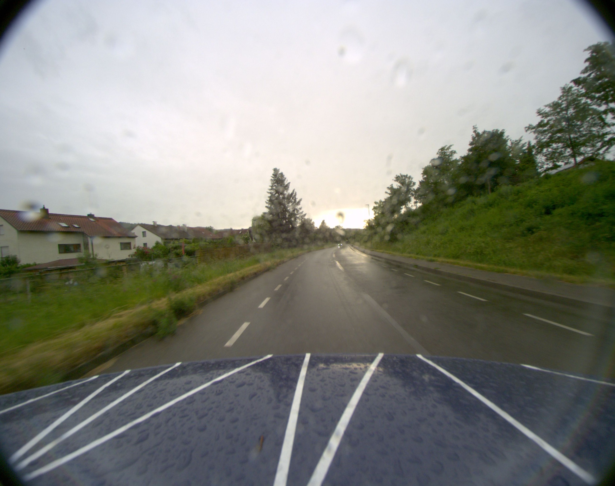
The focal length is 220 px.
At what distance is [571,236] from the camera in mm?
8986

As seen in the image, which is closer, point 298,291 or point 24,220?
point 298,291

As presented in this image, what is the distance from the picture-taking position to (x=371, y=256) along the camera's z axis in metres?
23.2

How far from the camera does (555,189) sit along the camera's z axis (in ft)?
42.4

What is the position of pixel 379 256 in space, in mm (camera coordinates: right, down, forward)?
(7053, 1109, 21519)

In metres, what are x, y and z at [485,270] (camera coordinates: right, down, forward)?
(7.69, 1.07, 9.39)

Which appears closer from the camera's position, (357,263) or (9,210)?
(357,263)

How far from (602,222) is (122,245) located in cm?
4949

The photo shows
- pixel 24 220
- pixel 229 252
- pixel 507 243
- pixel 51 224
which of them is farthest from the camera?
pixel 51 224

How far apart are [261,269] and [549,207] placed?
1530 cm

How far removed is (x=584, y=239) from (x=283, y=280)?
1171cm

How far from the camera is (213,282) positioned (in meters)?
8.19

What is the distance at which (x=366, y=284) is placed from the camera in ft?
27.9

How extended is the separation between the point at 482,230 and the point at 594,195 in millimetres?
5002

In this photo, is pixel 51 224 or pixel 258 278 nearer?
pixel 258 278

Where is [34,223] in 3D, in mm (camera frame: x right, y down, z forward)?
(-34790, -2809, 27413)

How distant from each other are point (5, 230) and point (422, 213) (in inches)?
2058

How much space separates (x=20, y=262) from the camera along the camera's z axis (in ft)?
77.8

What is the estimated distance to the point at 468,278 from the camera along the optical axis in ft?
26.9

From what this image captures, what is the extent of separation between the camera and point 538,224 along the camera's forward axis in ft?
34.1

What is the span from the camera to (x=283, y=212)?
39920mm

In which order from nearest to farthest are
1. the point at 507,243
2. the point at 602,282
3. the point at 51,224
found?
1. the point at 602,282
2. the point at 507,243
3. the point at 51,224

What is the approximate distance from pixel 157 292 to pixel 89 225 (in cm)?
4055
